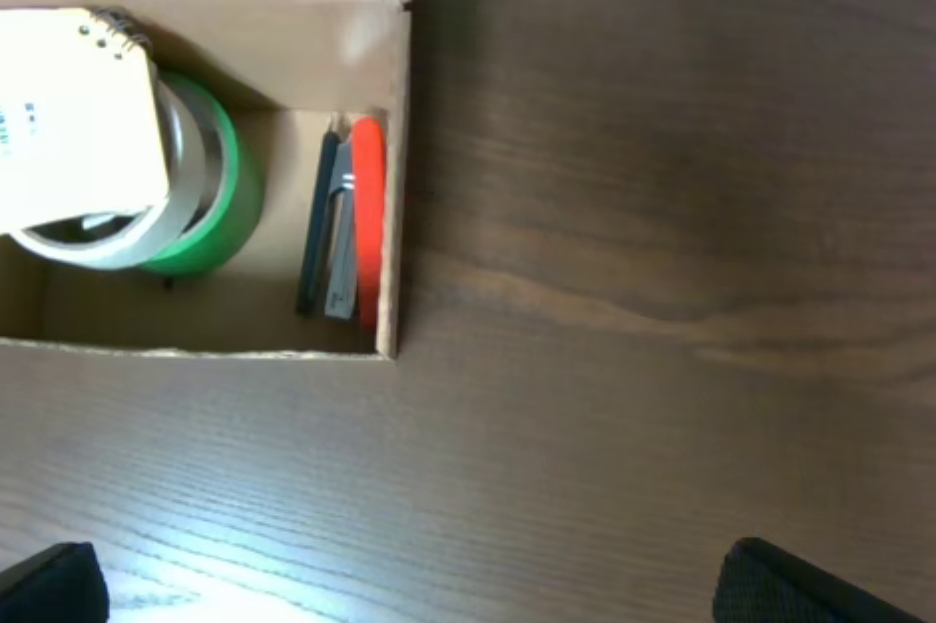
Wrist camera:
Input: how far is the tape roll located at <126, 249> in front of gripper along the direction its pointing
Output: 7.4 in.
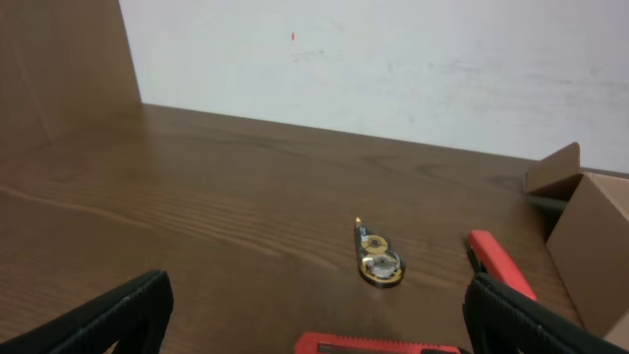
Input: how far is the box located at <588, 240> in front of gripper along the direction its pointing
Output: 6.9 in.
